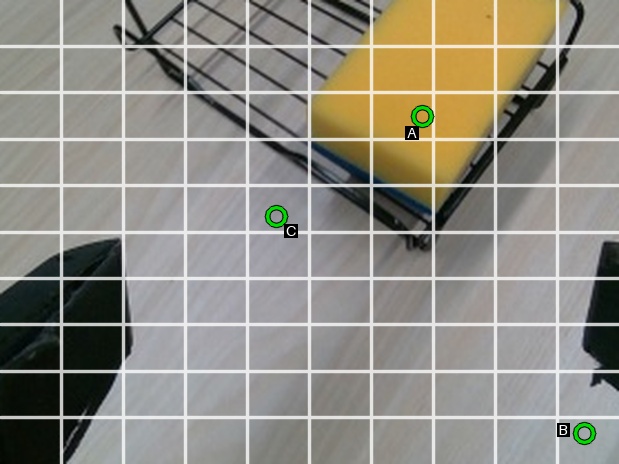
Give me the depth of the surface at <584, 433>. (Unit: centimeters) 20.7
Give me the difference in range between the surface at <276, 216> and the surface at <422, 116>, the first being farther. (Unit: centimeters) 6.1
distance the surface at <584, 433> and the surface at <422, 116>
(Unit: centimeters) 15.5
